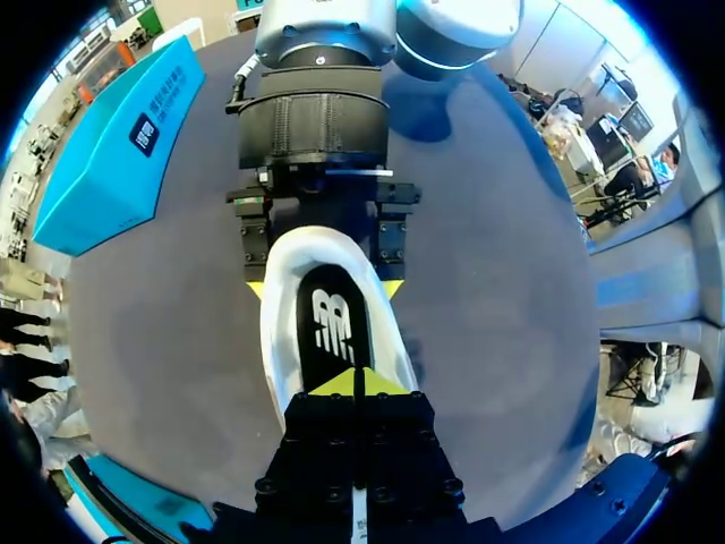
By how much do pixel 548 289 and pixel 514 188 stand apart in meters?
0.143

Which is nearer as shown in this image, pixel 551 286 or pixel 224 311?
pixel 224 311

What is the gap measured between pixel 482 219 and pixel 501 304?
101mm

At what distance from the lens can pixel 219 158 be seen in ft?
0.824

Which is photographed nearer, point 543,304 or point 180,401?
point 180,401

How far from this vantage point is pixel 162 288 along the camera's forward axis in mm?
216

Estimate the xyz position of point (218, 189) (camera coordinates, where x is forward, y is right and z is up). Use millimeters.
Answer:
(242, -175, 108)

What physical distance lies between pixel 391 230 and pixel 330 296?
0.224 feet

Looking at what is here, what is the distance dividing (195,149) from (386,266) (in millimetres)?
331

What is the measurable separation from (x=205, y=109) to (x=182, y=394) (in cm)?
43.9

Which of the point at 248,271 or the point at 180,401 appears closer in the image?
the point at 248,271

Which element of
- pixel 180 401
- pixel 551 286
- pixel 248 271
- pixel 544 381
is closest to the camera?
pixel 248 271

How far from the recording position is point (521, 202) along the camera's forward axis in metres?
0.260

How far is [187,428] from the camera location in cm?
18.6

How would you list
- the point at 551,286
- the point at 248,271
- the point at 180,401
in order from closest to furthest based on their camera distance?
the point at 248,271 < the point at 180,401 < the point at 551,286

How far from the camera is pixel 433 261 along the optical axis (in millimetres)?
237

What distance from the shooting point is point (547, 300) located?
0.775 feet

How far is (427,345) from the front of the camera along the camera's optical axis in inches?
8.72

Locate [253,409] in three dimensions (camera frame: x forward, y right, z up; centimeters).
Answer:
(20.0, -10.9, -13.4)

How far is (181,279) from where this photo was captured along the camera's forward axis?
0.721 feet

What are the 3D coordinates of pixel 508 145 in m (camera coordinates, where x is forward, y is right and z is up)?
(0.280, 0.230, 0.206)

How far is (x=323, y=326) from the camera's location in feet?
0.597

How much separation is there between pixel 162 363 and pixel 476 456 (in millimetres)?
387
